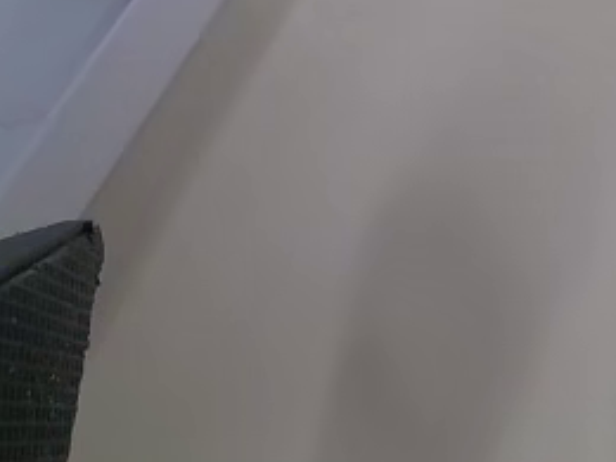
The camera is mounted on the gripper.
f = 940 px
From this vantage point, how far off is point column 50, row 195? 165 mm.
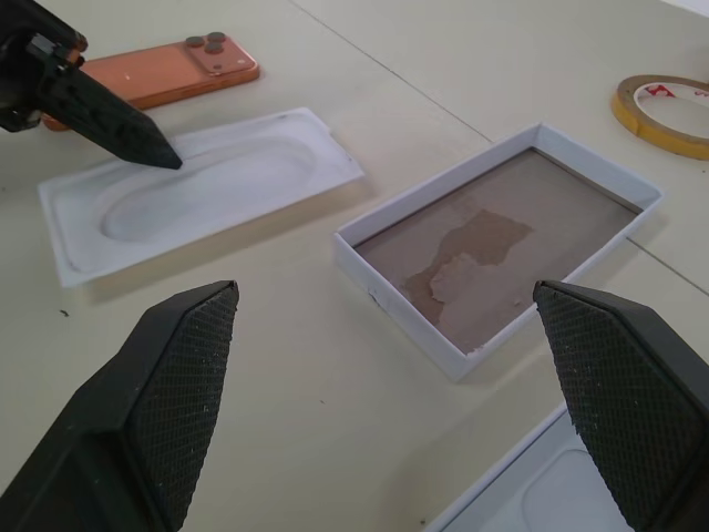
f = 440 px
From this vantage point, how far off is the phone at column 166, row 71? 340 mm.
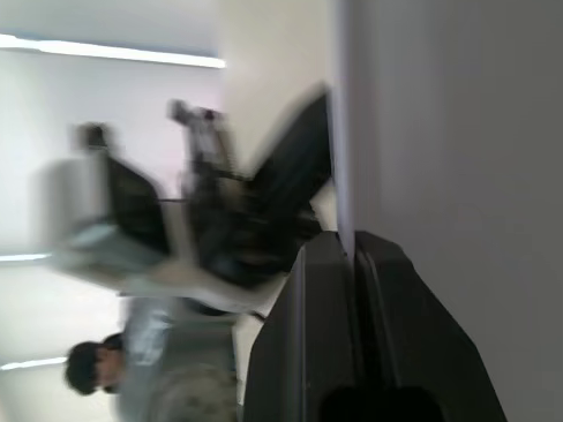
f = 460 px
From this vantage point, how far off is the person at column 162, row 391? 258 mm.
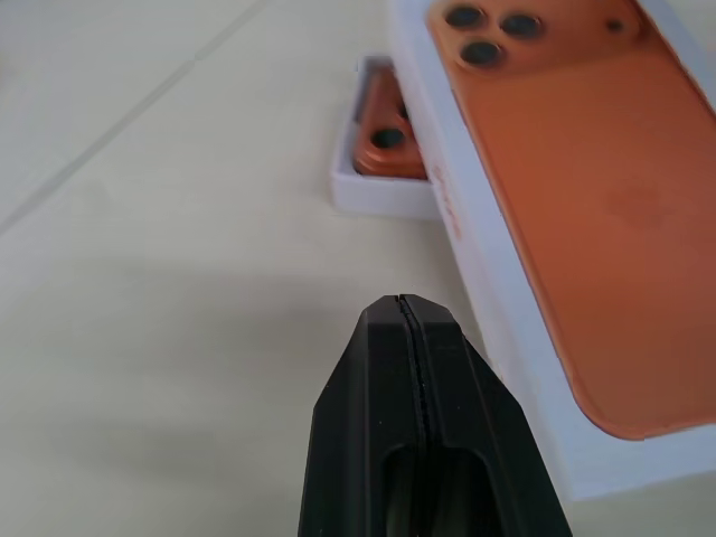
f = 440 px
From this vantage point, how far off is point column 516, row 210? 111 mm.
